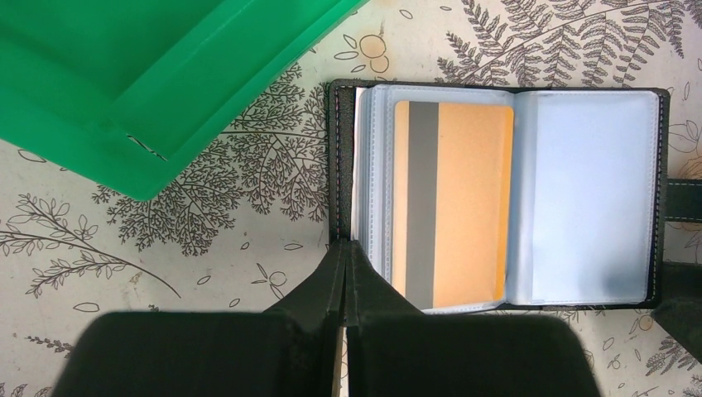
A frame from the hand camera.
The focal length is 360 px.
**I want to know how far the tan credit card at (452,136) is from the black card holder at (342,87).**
1.9 inches

